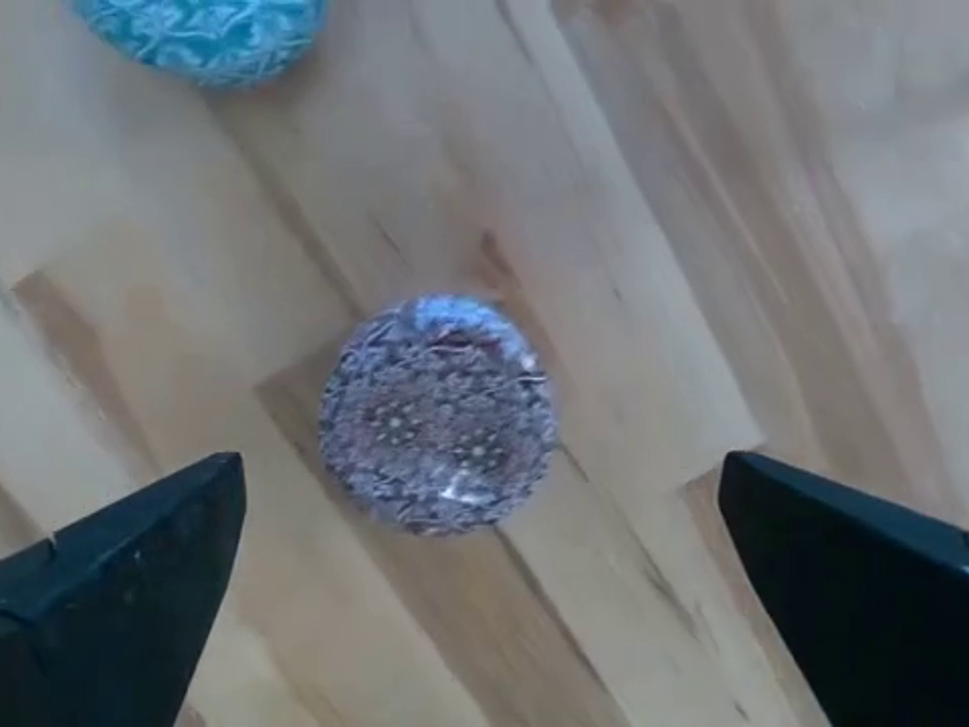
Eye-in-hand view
The low round mauve holder near 439,412 is approximately 5.9 cm in width.
From the viewpoint of this photo, the light blue holder near 206,37 is 14.1 cm away.
